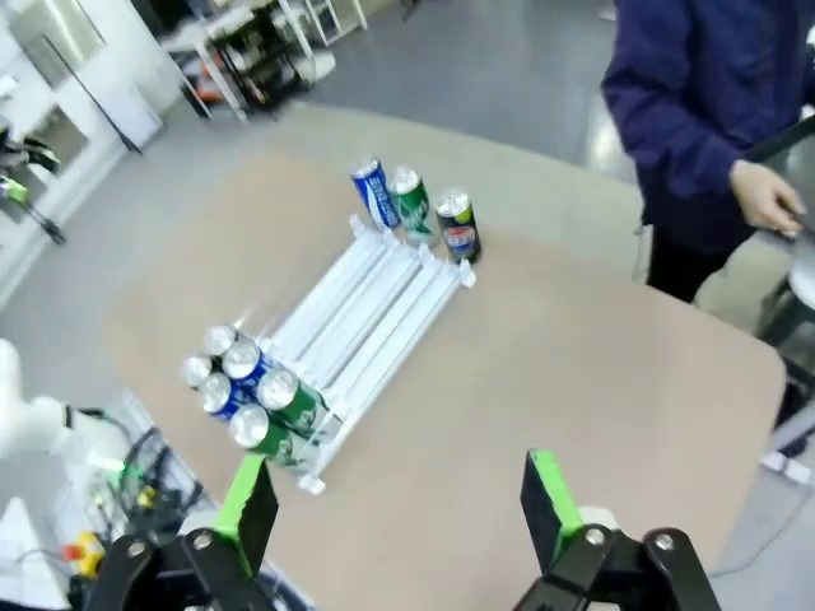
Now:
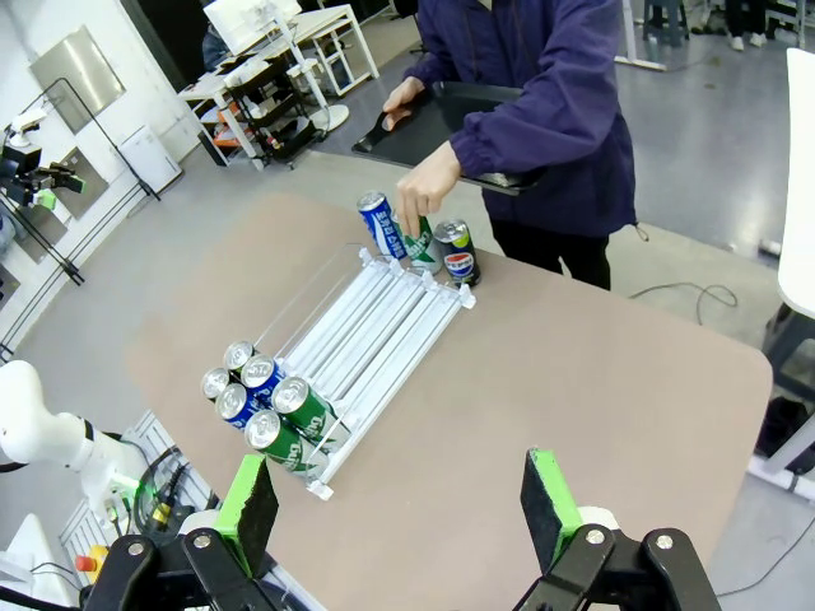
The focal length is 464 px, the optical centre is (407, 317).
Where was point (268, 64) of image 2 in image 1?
[253, 14]
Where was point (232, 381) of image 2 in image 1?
[215, 369]
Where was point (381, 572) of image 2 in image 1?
[377, 571]
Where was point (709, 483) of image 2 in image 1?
[717, 487]
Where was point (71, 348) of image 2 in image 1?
[54, 310]
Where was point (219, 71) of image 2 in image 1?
[203, 22]
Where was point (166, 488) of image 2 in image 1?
[150, 469]
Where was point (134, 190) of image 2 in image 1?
[115, 146]
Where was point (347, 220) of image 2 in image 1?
[336, 185]
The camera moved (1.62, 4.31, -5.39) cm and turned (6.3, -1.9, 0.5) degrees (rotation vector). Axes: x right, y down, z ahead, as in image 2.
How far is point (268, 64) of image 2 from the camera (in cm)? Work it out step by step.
In image 1: (253, 14)
Lens distortion: too large to triangulate
Estimated depth ~ 263.2 cm
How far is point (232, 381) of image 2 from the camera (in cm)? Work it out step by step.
In image 1: (215, 369)
Lens distortion: too large to triangulate
Estimated depth ~ 64.3 cm
